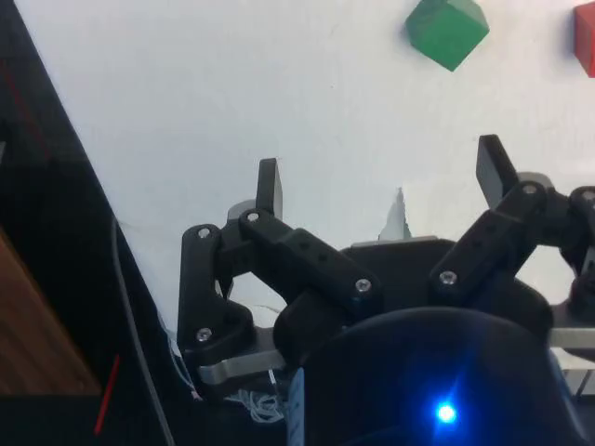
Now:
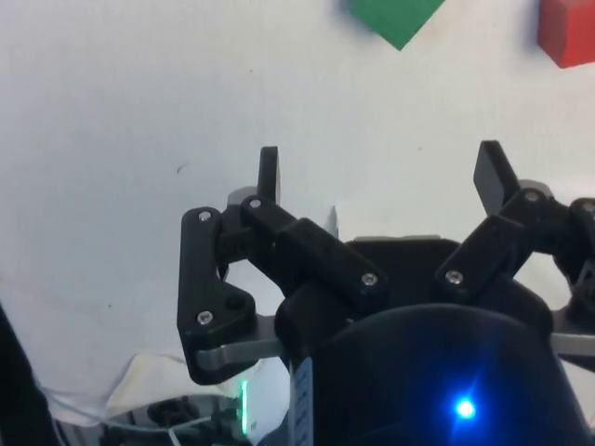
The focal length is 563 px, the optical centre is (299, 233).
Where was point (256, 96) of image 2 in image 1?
[335, 104]
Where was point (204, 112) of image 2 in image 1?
[295, 119]
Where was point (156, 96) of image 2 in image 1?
[257, 108]
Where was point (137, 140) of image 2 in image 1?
[242, 142]
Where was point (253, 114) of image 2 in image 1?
[333, 119]
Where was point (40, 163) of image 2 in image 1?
[169, 161]
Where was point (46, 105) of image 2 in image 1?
[175, 119]
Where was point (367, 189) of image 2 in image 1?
[429, 173]
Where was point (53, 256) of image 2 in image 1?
[177, 230]
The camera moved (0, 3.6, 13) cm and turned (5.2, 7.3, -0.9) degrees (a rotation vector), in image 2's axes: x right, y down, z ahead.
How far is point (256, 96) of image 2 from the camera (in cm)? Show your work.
Same point in image 1: (335, 104)
Lens distortion: small
With the camera's turn undone = (335, 104) rotated by (-5.2, -7.3, 0.9) degrees = (265, 157)
Disparity in y = 157 − 96 = 61 px
Pixels from centre = 157 − 233 = -76 px
Depth = (focal length × move down − pixels from centre × move ahead) ÷ disparity = (563 × 3.6 − (-76) × 13) ÷ 61 = (2026.8 − (-988)) ÷ 61 = 3014.8 ÷ 61 = 49.4 cm
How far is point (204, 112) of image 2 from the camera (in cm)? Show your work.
Same point in image 1: (295, 119)
Lens distortion: small
With the camera's turn undone = (295, 119) rotated by (-5.2, -7.3, 0.9) degrees = (225, 170)
Disparity in y = 170 − 112 = 58 px
Pixels from centre = 170 − 233 = -63 px
Depth = (focal length × move down − pixels from centre × move ahead) ÷ disparity = (563 × 3.6 − (-63) × 13) ÷ 58 = (2026.8 − (-819)) ÷ 58 = 2845.8 ÷ 58 = 49.1 cm
